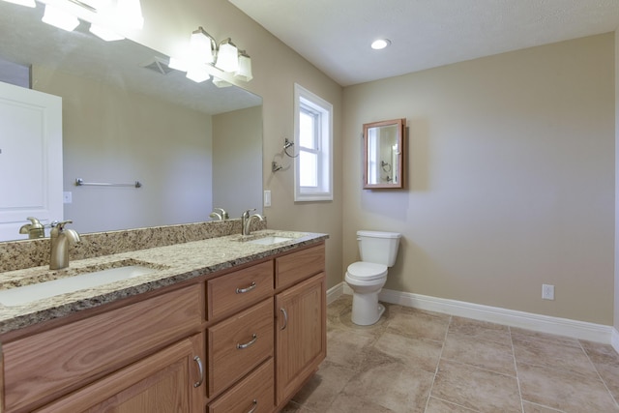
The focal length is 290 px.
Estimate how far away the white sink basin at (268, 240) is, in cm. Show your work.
Edges: (250, 242), (292, 238)
True span ≈ 27.7 cm
Span in pixels = √((292 − 250)² + (242 − 238)²) = 42 px
Depth = focal length × true span ÷ span in pixels = 290 × 27.7 ÷ 42 = 191.3 cm
